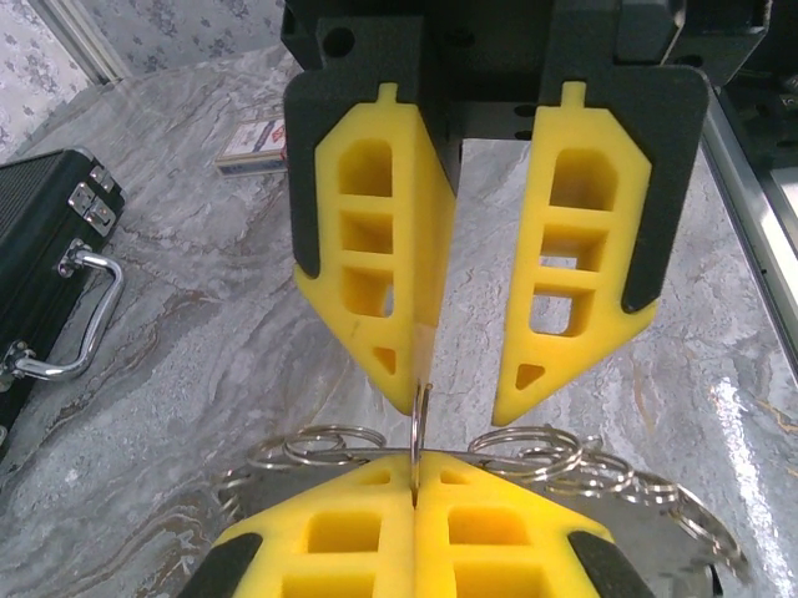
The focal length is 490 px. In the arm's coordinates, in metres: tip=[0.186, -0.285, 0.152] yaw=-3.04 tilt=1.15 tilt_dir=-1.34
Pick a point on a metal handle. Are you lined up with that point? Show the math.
Metal handle: pixel (20, 364)
Where the gripper would land, going straight down: (504, 596)
Offset right in the image ≈ -0.285 m
Offset up in the image ≈ 0.131 m
Image right, in the arm's axes = (cos(yaw), sin(yaw)) = (cos(-3.04), sin(-3.04)) = (-0.995, -0.101)
Image up, in the arm's axes = (-sin(yaw), cos(yaw)) = (0.101, -0.995)
Move = offset right × image right + offset up × image up = -0.285 × (-0.995, -0.101) + 0.131 × (0.101, -0.995) = (0.297, -0.102) m
Goal = tip + move = (0.186, -0.285) + (0.297, -0.102) = (0.483, -0.387) m
Length of the move = √(0.297² + (-0.102)²) = 0.314 m
Lined up (within 0.02 m)? 0.314 ≥ 0.02, so no
